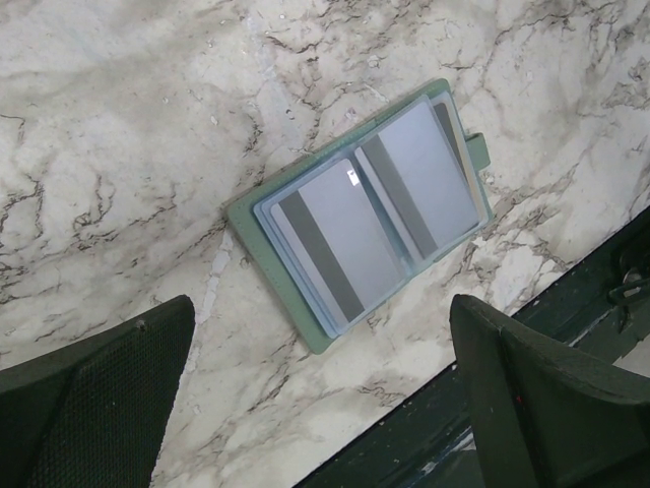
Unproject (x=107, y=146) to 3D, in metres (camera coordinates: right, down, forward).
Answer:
(-0.099, -0.044, 0.204)

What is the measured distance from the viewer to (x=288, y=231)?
0.237 metres

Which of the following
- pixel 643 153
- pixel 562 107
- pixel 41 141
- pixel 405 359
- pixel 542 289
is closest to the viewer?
pixel 41 141

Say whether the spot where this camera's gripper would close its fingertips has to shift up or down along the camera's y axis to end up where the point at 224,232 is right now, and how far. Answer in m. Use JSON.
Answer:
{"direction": "up", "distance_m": 0.026}

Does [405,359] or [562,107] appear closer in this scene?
[405,359]

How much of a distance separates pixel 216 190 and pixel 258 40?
0.258ft

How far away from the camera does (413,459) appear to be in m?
0.323

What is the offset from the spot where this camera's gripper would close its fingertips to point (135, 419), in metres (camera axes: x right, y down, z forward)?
(-0.045, 0.022, -0.042)

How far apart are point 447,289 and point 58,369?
263mm

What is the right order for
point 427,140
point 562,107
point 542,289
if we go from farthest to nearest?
point 542,289 > point 562,107 > point 427,140

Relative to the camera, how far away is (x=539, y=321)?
36.0cm

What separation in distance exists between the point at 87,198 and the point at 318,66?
0.134 m

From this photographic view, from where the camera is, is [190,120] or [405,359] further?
[405,359]

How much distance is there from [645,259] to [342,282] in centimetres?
32.2

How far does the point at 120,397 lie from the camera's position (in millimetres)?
100

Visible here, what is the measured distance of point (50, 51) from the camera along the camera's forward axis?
189 mm

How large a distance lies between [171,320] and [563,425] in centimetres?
10.2

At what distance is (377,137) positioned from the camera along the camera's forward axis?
0.250 m

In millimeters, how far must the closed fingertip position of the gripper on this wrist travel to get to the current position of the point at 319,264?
100

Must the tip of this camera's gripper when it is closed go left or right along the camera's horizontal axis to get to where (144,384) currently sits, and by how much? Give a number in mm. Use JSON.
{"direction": "left", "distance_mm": 44}

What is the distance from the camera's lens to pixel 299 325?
0.253m

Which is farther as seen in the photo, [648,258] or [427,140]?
[648,258]

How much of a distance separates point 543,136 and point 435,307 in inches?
6.06

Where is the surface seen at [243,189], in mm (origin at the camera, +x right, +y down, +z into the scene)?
(-43, -28, 234)

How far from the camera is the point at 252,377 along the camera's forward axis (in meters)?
0.254

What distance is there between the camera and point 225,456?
25.5 cm

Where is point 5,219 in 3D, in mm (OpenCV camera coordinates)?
(-136, -11, 192)
